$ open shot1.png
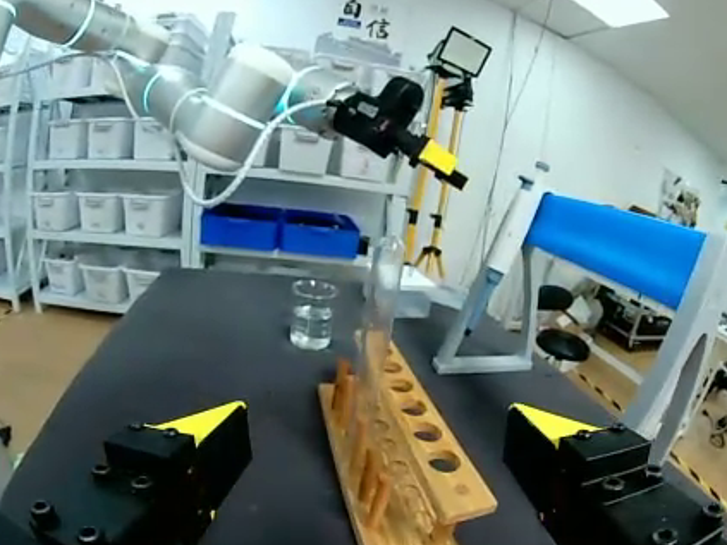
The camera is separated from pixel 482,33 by 7 feet.
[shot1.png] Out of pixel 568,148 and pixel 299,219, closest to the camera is pixel 299,219.
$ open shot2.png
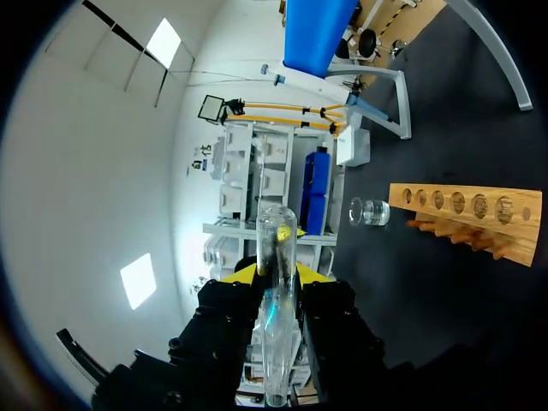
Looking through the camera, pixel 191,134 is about 7 feet away.
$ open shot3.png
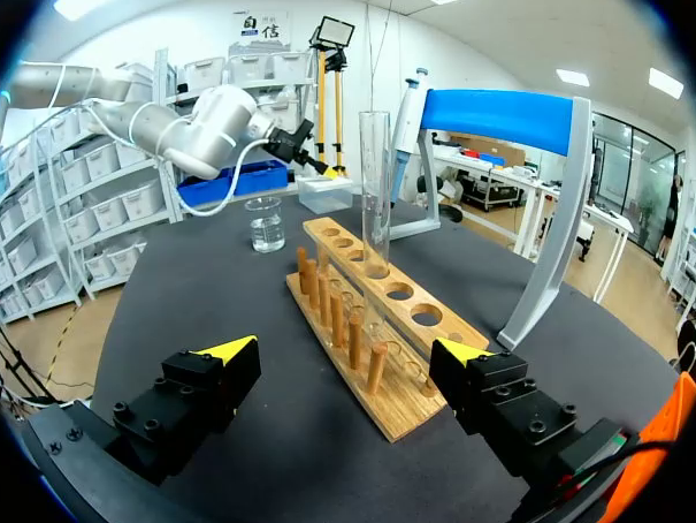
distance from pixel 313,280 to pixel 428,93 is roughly 1 foot
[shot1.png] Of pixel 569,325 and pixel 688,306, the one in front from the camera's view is pixel 688,306.
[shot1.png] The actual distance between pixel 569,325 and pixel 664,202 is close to 9 feet.
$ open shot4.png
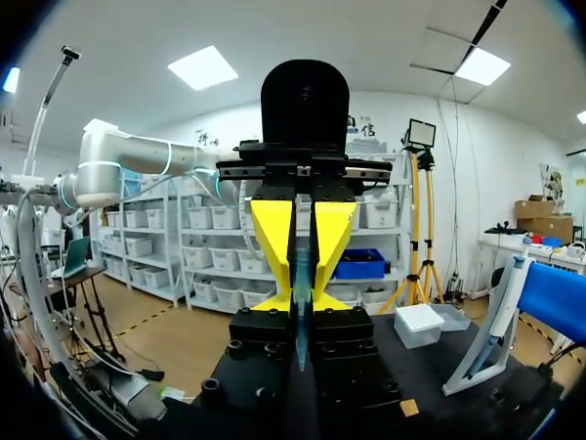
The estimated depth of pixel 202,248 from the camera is 7 feet.
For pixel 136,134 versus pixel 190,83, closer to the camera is pixel 190,83.
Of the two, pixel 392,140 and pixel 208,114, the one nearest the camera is pixel 392,140.
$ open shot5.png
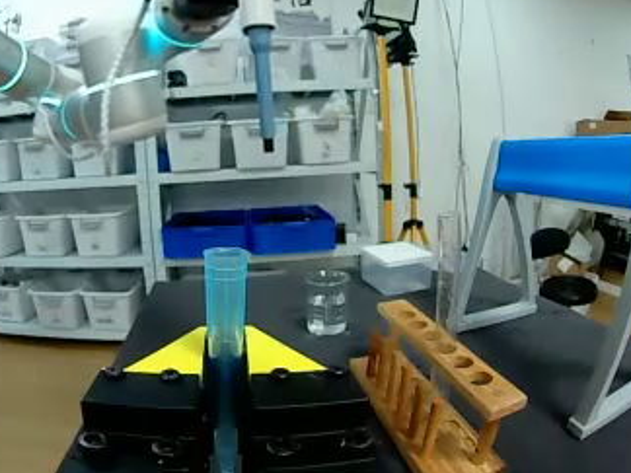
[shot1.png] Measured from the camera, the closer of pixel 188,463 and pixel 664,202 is pixel 188,463.
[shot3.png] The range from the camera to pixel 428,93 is 1 foot.
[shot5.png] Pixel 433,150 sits 9 feet from the camera.
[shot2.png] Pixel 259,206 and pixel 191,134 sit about 5 feet from each other.
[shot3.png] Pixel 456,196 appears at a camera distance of 9 feet.
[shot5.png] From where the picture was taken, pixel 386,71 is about 6 feet away.
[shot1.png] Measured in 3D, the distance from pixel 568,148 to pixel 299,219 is 8 feet.
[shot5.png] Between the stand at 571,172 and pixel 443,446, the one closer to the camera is pixel 443,446.
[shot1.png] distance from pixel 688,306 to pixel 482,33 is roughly 9 feet
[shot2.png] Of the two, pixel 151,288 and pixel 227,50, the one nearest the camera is pixel 151,288.
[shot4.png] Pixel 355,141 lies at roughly 7 feet from the camera.
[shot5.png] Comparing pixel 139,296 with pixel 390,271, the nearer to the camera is pixel 390,271.
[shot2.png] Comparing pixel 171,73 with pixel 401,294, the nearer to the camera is pixel 401,294.
